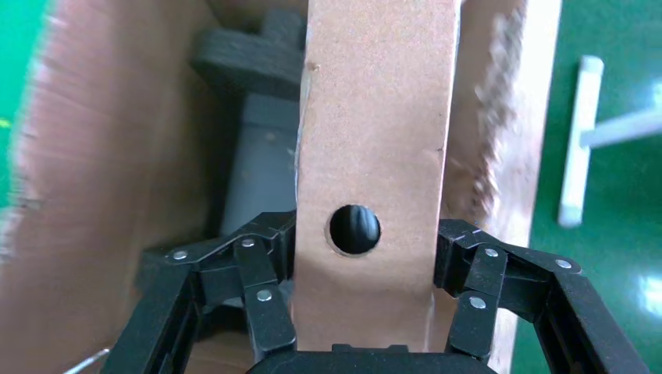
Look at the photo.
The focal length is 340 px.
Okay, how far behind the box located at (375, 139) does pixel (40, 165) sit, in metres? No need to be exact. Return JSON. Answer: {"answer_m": 0.12}
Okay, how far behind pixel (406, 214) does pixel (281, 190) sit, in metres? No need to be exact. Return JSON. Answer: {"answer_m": 0.32}
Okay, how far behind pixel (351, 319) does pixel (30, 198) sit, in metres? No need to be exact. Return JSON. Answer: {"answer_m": 0.11}
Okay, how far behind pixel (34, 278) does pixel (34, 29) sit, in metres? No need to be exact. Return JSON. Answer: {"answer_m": 0.17}
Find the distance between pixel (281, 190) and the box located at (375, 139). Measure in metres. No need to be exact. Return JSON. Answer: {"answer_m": 0.33}
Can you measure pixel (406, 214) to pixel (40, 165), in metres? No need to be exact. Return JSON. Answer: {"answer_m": 0.26}
